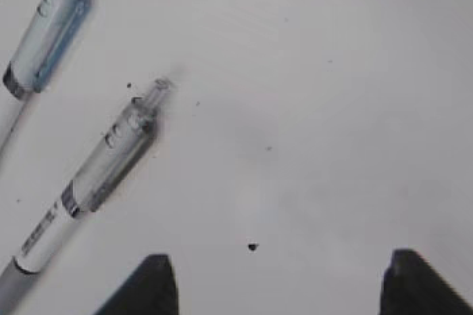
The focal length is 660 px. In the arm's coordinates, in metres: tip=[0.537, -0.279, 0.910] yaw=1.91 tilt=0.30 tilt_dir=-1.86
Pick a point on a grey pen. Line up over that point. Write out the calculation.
Grey pen: pixel (64, 6)
Spot straight below the gripper: (350, 120)
Offset right in the image ≈ -0.108 m
Offset up in the image ≈ 0.038 m
Image right, in the arm's axes = (cos(yaw), sin(yaw)) = (cos(1.91), sin(1.91)) = (-0.333, 0.943)
Image up, in the arm's axes = (-sin(yaw), cos(yaw)) = (-0.943, -0.333)
Move = offset right · image right + offset up · image up = -0.108 · (-0.333, 0.943) + 0.038 · (-0.943, -0.333) = (0.000, -0.114) m
Goal = tip + move = (0.537, -0.279) + (0.000, -0.114) = (0.537, -0.393) m
Distance to move = √(0.000² + (-0.114)²) = 0.114 m
Lined up already (within 0.02 m)? 0.114 ≥ 0.02, so no
